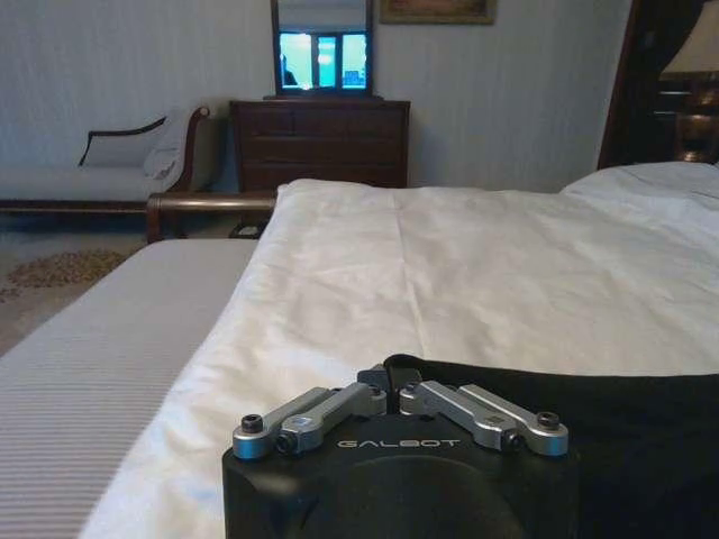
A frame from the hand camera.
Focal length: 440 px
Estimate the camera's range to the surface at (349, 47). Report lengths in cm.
~307.1 centimetres.
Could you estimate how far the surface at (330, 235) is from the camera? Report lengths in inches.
~39.5 inches.
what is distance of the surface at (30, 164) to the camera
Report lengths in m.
~3.317 metres.
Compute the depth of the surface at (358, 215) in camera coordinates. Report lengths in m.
~1.132 metres.
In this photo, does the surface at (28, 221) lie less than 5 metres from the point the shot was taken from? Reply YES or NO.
YES.
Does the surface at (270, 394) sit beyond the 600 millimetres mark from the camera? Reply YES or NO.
NO.
